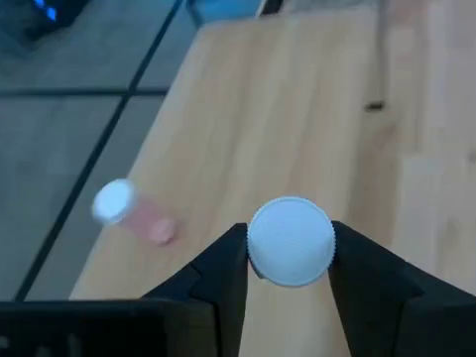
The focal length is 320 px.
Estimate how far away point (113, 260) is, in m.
0.253
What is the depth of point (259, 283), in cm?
20.6
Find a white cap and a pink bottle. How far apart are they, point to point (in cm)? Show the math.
White cap: pixel (291, 229), depth ≈ 9.4 cm
Pink bottle: pixel (124, 208), depth ≈ 19.5 cm
Gap in the image plane ≈ 9.1 cm
Depth gap = 19.5 - 9.4 = 10.1 cm
Distance = √(gap in the image plane² + depth gap²) = √(9.1² + 10.1²) = 13.6 cm
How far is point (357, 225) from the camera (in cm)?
35.3
